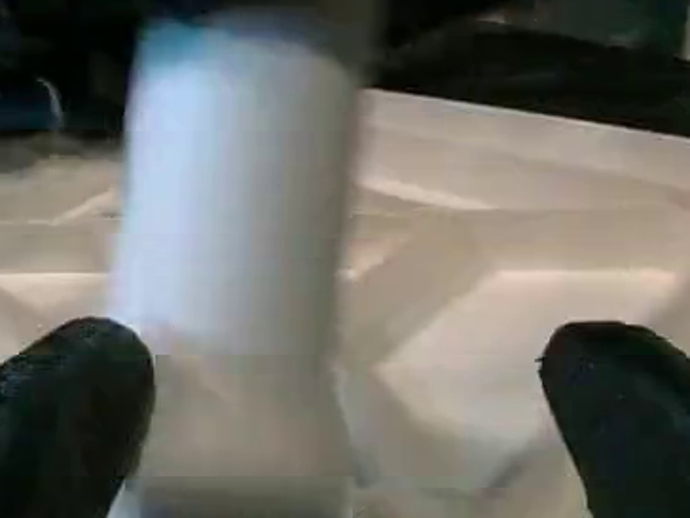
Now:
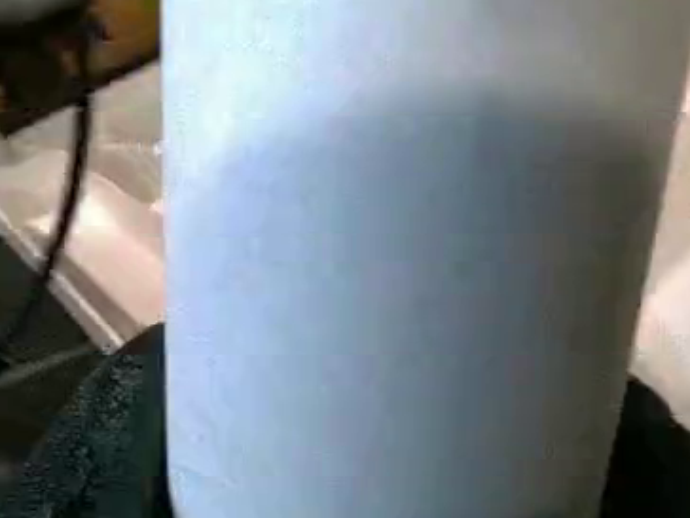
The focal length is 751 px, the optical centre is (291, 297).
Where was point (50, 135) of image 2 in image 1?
out of view
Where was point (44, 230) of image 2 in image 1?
out of view
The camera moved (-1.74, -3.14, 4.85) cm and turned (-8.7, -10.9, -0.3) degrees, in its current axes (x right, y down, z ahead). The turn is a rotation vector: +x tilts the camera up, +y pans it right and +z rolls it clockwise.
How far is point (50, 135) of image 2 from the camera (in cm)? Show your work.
Same point in image 1: out of view, so can't triangulate
Estimated depth ~ 48.1 cm
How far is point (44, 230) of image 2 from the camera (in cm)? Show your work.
Same point in image 1: out of view, so can't triangulate
Estimated depth ~ 42.4 cm
